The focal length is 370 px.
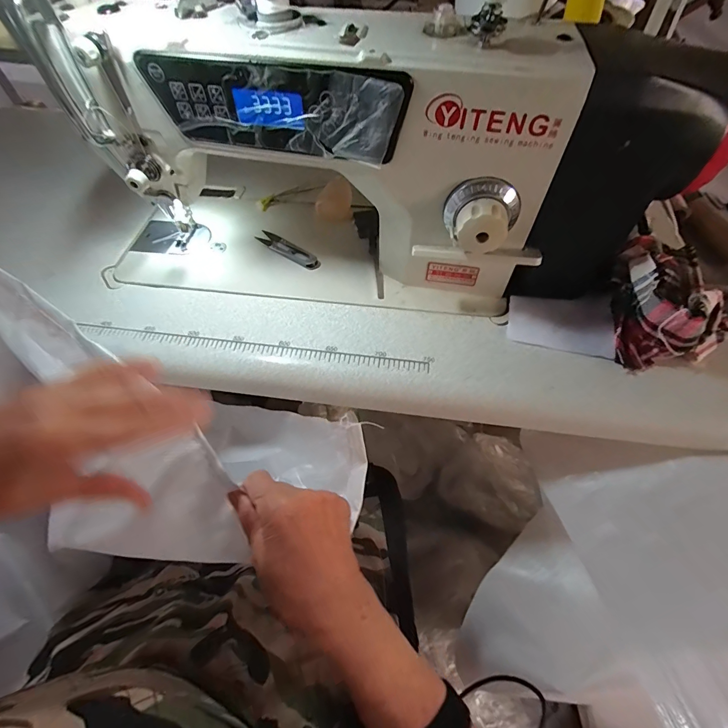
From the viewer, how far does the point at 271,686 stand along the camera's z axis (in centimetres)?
29.5

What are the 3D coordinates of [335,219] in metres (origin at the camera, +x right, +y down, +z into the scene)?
(-0.038, -0.192, 0.498)

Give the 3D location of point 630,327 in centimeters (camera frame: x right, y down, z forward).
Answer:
(26.3, -3.6, 36.9)

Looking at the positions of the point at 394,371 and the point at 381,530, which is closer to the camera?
the point at 394,371

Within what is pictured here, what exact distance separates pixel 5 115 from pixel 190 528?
3.097ft

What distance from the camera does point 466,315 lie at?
16.07 inches

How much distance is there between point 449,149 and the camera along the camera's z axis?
0.978 feet

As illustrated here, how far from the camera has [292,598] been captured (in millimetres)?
248

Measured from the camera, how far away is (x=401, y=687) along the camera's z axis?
9.18 inches

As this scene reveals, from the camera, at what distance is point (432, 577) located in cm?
79.9

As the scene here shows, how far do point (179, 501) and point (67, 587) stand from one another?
0.356 metres

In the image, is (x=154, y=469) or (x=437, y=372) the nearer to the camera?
(x=154, y=469)

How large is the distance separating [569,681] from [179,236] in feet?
2.144

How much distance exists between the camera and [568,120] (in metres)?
0.268

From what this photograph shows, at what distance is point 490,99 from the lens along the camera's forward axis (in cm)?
26.5

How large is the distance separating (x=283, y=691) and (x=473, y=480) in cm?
66.0

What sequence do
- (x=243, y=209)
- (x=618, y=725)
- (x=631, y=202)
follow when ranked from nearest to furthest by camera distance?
(x=631, y=202) → (x=618, y=725) → (x=243, y=209)

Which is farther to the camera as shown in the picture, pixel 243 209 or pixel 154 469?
pixel 243 209

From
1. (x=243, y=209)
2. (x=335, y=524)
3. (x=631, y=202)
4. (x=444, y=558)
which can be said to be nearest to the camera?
(x=335, y=524)

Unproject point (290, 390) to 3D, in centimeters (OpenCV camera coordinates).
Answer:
(-7.5, 2.7, 38.3)

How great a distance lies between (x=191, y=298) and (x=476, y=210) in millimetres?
319

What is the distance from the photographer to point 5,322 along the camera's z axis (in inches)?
13.36

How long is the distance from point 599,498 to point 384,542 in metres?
0.251
